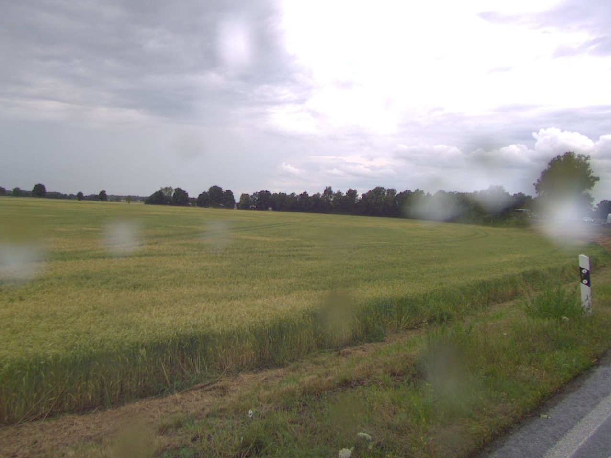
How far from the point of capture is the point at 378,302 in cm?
1048

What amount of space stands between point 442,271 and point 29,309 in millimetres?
14661

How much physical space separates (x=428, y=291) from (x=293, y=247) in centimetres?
1557

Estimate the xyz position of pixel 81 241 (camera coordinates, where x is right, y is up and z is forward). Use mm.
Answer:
(-12449, -689, 25030)

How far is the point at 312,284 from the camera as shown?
44.6ft

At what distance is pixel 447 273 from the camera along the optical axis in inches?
714

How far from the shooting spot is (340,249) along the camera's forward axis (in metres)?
29.2

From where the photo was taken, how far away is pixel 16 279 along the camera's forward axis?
11.2m

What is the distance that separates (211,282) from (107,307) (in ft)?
14.7

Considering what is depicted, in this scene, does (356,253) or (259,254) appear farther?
(356,253)

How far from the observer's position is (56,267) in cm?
1495

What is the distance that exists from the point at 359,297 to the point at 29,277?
28.3ft

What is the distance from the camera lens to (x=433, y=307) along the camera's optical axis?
453 inches

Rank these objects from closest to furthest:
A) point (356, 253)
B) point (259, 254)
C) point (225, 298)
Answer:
point (225, 298), point (259, 254), point (356, 253)

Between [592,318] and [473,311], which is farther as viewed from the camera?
[473,311]

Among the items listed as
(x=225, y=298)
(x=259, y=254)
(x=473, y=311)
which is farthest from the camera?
(x=259, y=254)

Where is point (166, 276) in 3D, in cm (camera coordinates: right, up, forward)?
(-402, -135, 1344)

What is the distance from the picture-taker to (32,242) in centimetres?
2259

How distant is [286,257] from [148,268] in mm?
7656

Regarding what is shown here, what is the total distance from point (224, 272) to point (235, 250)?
8399 mm

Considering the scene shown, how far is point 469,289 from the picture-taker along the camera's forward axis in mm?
13469

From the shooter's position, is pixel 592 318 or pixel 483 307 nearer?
pixel 592 318

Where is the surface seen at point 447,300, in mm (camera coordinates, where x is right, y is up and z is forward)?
(3435, -1682, 12270)
